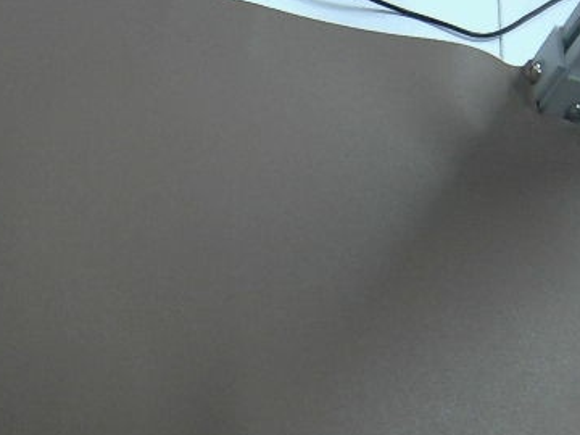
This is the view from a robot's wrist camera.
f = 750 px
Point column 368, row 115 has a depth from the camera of 32.3 cm.
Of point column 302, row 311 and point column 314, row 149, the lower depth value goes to point column 302, row 311.
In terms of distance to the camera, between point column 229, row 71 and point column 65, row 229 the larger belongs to point column 229, row 71.
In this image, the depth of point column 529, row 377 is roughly 26.7 cm.
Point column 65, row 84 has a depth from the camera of 29.5 cm.
